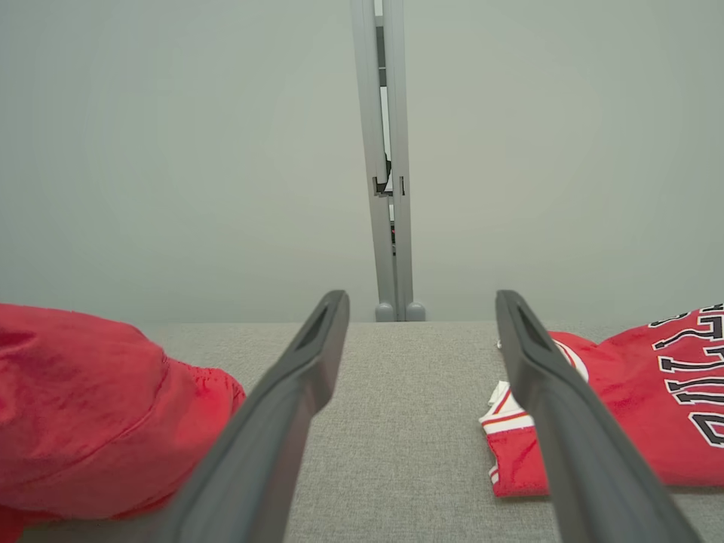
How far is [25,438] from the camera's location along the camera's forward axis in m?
0.161

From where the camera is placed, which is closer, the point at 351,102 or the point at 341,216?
the point at 351,102

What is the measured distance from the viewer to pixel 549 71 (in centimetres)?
54.7

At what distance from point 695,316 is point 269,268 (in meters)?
0.685

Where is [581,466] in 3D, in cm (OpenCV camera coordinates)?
(3.6, 3.2, 5.7)

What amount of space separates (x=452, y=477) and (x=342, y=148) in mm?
552

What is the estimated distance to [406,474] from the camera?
25.3cm

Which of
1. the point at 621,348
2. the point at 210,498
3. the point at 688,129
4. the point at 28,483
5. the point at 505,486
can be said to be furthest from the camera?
the point at 688,129

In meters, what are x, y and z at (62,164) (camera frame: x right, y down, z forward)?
(-0.581, -0.210, 0.778)

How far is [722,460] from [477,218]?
0.505 metres

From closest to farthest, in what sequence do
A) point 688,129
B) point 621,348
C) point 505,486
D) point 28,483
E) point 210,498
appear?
point 210,498 < point 28,483 < point 505,486 < point 621,348 < point 688,129

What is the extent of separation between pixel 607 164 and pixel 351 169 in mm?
440

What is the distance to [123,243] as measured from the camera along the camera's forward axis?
0.824 metres

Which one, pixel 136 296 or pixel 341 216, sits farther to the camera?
pixel 136 296

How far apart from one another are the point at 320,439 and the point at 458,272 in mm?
485

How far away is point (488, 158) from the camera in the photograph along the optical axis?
0.615 metres

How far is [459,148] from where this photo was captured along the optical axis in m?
0.619

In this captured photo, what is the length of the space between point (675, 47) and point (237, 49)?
2.270 ft

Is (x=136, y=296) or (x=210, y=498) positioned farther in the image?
(x=136, y=296)

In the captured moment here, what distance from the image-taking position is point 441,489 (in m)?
0.239

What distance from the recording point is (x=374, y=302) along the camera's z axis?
76.6 centimetres

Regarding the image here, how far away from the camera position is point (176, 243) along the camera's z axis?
2.620 feet

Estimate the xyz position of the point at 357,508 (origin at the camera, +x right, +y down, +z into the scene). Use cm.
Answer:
(-0.2, 15.0, 23.6)
